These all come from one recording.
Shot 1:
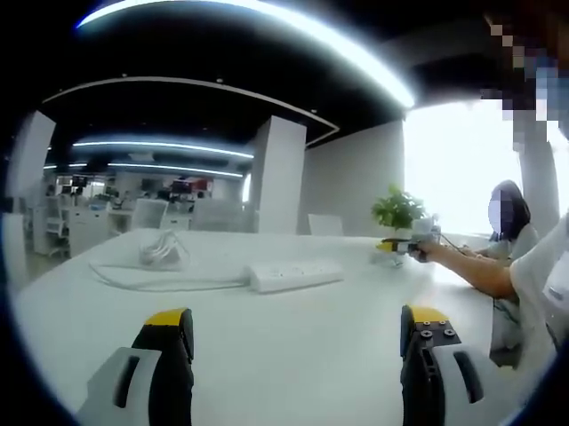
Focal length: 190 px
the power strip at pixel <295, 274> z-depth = 1 ft
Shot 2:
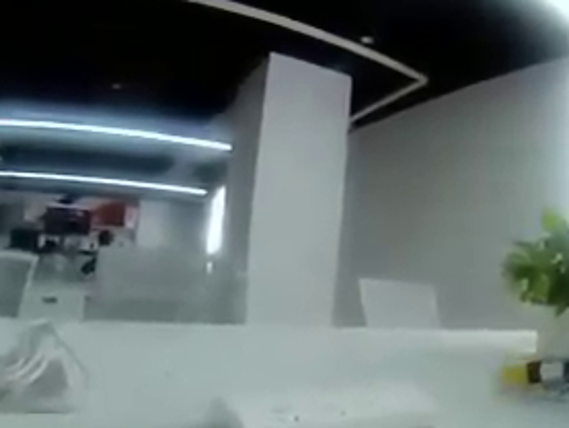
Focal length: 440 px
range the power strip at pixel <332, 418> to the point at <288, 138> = 10 ft
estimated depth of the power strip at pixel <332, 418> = 1 ft
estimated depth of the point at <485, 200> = 9 ft
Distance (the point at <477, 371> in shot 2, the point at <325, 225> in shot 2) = 8 ft
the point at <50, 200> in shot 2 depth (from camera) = 16 ft
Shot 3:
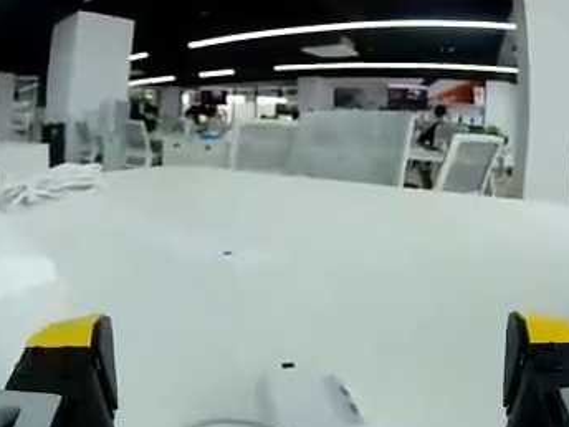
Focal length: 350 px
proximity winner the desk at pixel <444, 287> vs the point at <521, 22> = The desk at pixel <444, 287>
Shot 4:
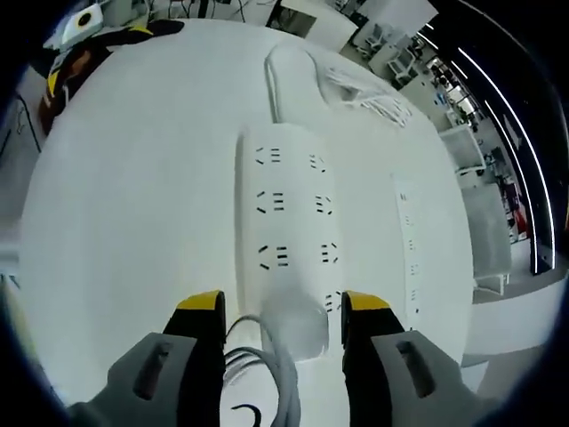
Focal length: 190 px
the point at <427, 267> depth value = 1 ft
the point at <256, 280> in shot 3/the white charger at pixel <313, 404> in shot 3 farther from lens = The point at <256, 280> in shot 3
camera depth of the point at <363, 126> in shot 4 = 1 ft
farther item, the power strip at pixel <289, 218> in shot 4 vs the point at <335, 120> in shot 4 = The point at <335, 120> in shot 4
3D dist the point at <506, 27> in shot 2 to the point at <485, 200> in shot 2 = 4 ft
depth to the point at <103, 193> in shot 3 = 2 ft
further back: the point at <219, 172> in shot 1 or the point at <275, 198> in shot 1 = The point at <219, 172> in shot 1
